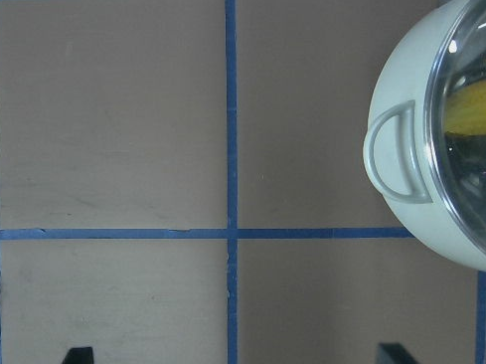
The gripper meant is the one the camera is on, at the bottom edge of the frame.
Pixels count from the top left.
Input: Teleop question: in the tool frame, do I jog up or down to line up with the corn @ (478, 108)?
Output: Up.
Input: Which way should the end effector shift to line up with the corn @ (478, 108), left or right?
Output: Right.
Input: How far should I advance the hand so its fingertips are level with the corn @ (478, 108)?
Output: 7.9 inches.
